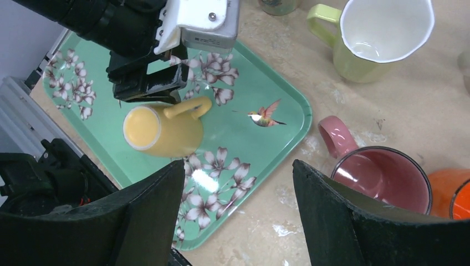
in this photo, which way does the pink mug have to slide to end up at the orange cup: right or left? right
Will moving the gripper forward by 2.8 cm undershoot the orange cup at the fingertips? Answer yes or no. Yes
